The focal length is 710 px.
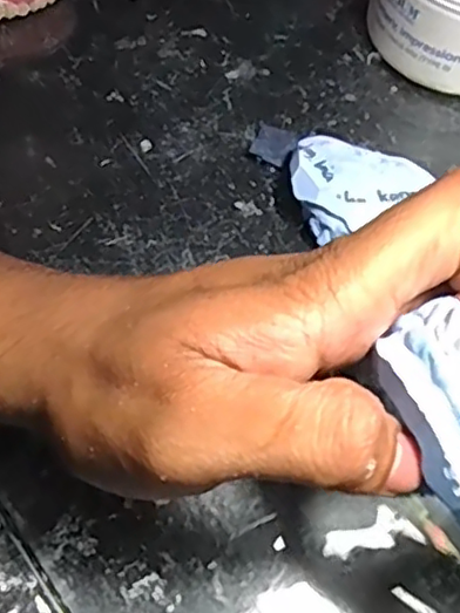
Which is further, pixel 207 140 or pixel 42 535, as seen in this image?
pixel 207 140

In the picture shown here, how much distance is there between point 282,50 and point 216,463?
0.252 m

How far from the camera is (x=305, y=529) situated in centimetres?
23.9

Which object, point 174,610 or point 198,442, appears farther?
point 174,610

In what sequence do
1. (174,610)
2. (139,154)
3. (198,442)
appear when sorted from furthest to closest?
1. (139,154)
2. (174,610)
3. (198,442)

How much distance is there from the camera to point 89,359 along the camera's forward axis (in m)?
0.172

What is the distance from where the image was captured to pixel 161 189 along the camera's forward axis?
29.9 centimetres

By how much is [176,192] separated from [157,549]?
0.142 m

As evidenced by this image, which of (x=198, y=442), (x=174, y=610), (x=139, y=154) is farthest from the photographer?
(x=139, y=154)

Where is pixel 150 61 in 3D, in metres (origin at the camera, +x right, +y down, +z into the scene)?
(-0.038, -0.117, 0.332)

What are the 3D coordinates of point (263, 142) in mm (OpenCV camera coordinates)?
(15, -73, 311)

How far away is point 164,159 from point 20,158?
6.2cm

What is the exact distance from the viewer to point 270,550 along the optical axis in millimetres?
236

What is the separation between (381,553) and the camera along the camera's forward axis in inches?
9.34

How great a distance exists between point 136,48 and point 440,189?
0.723ft

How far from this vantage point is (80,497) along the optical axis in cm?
23.7

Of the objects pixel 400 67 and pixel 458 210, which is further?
pixel 400 67

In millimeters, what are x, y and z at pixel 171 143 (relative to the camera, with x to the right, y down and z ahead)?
(-26, -72, 310)

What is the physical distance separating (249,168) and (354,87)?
7.3cm

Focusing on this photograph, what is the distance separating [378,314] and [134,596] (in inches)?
4.95

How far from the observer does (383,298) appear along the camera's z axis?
0.531 feet

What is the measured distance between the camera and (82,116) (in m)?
0.312

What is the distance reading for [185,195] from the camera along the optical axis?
298 mm
